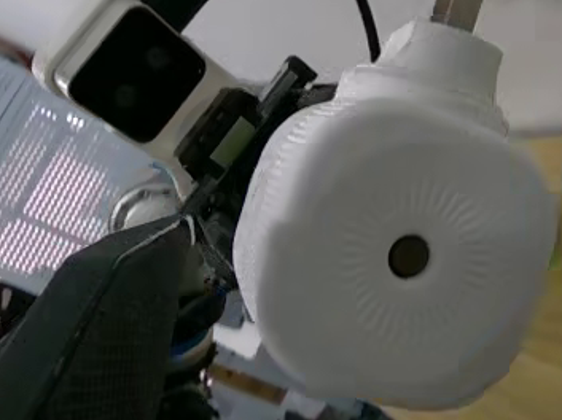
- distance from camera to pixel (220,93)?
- Around 0.230 meters.
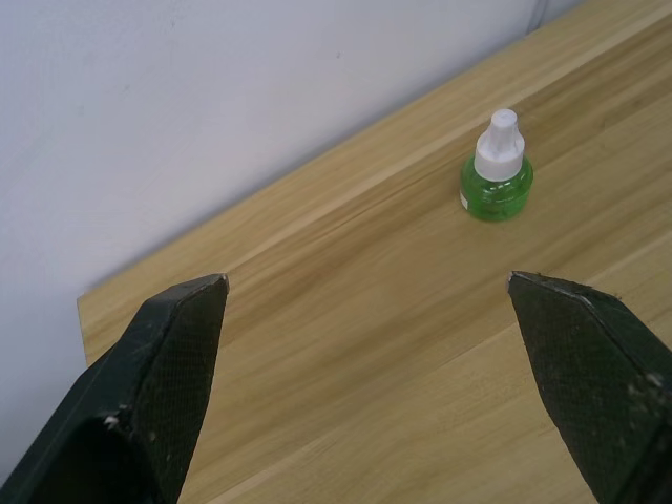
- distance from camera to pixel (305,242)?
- Around 0.328 meters.
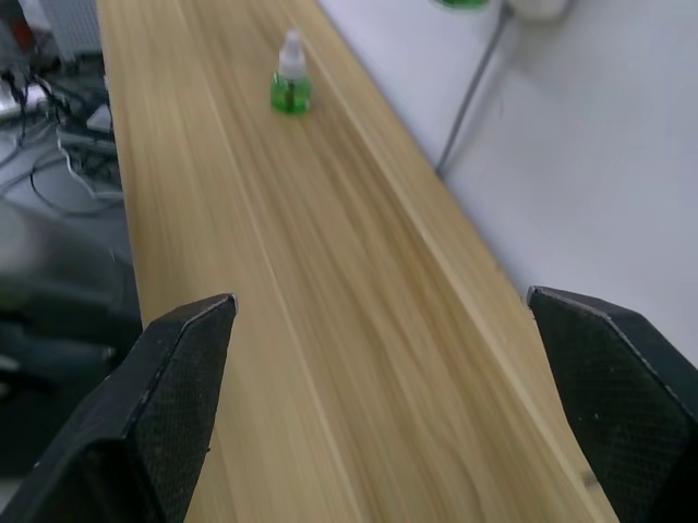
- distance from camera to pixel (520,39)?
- Around 0.309 meters.
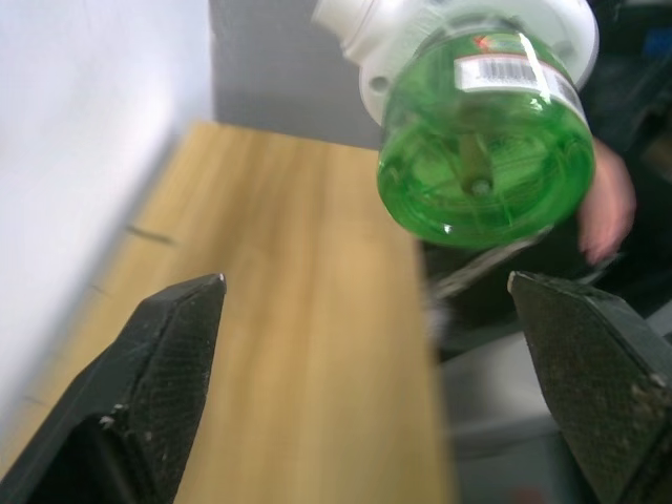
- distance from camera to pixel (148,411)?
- Around 0.062 meters.
